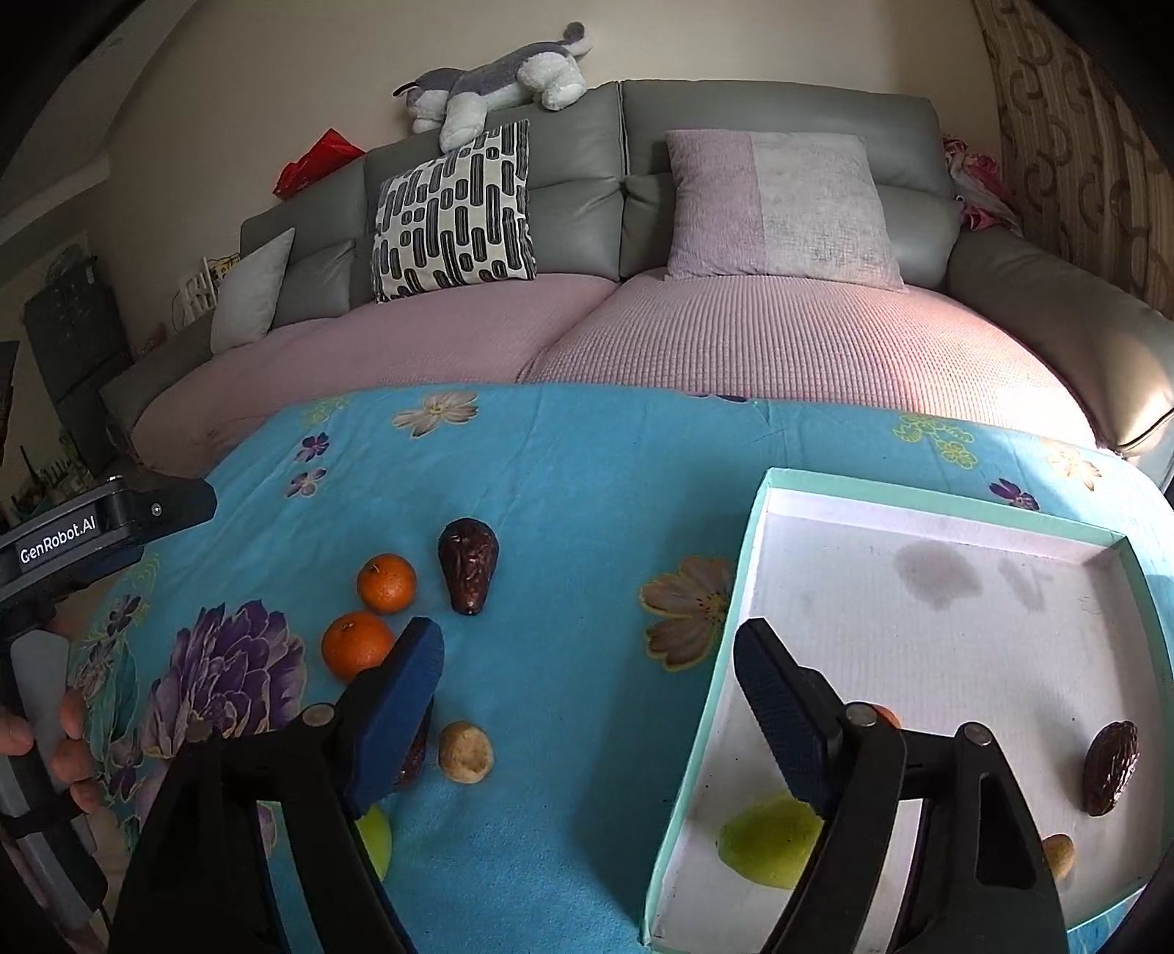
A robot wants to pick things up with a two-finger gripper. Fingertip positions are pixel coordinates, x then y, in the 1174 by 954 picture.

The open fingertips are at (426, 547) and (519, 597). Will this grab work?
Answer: Yes

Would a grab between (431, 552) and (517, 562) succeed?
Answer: Yes

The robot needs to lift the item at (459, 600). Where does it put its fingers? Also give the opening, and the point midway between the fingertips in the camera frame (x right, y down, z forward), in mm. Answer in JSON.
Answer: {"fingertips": [[429, 558], [517, 559]], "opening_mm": 55, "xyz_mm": [-64, 30, 248]}

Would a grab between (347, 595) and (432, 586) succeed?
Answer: Yes

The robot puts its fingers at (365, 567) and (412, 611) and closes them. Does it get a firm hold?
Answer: Yes

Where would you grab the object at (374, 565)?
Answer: [[349, 614], [428, 560]]

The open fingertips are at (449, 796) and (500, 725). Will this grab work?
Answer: Yes

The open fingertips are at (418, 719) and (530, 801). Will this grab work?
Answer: No

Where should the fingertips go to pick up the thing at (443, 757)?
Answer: [[465, 690], [473, 834]]

